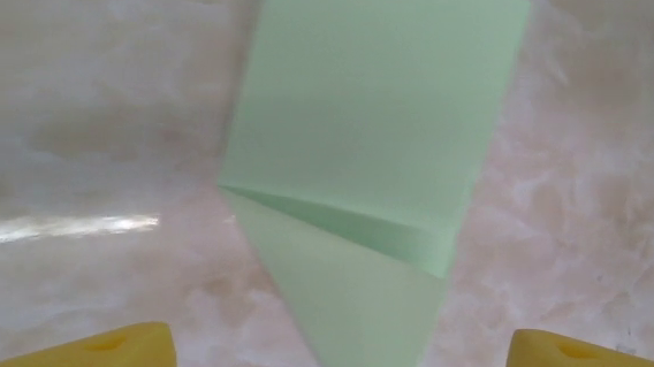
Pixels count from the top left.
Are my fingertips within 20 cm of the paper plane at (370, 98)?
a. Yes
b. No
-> a
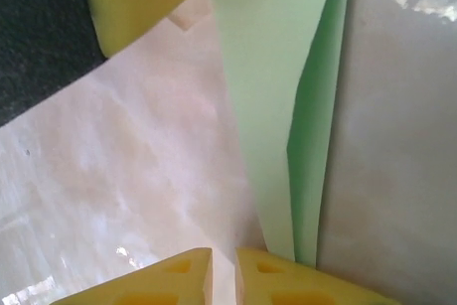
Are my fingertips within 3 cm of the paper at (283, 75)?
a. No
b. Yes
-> a
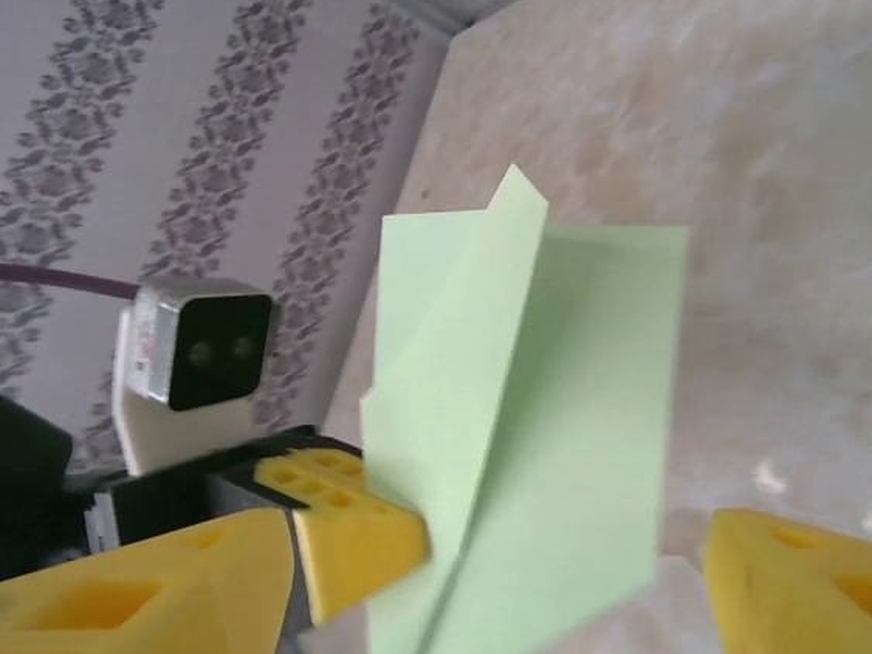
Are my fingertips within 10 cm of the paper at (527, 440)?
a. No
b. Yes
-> b
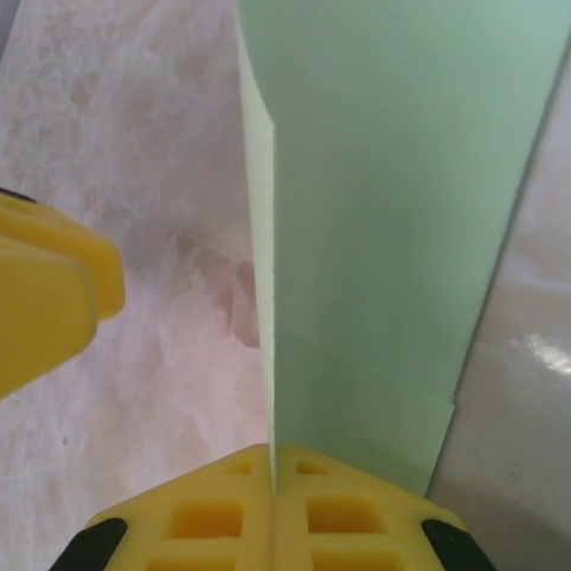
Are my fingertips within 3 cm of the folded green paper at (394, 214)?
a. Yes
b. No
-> b
